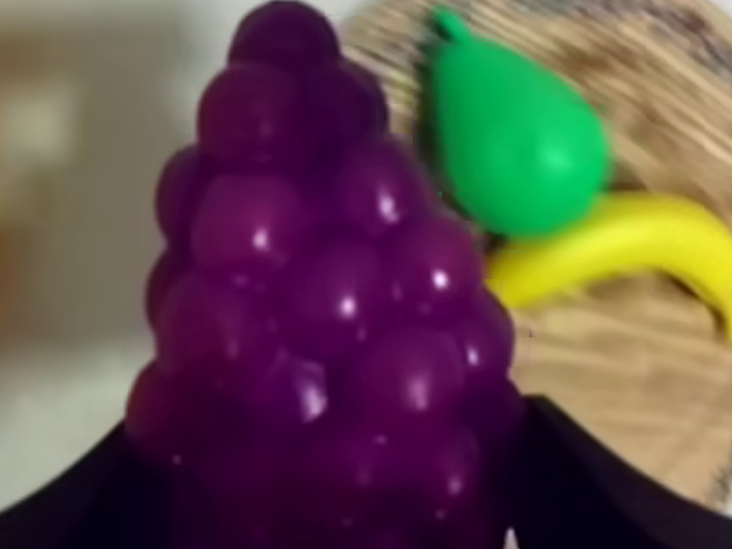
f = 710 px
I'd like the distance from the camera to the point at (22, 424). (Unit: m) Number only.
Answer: 0.303
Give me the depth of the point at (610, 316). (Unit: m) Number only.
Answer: 0.338
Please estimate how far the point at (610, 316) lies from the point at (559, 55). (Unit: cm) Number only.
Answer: 12.9
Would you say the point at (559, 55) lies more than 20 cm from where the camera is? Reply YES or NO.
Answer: YES
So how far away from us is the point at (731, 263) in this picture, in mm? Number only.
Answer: 307
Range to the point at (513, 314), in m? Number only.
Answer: 0.328
